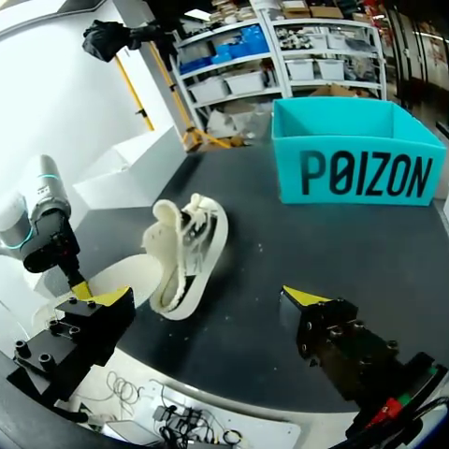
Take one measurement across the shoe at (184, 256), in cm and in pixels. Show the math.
Real size ≈ 13.4 cm
Endpoints: (143, 242), (214, 267)
Size in the image = √((214 − 143)² + (267 − 242)²) = 75 px
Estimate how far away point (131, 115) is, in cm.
173.5
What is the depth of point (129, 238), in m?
0.512
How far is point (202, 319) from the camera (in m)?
0.297
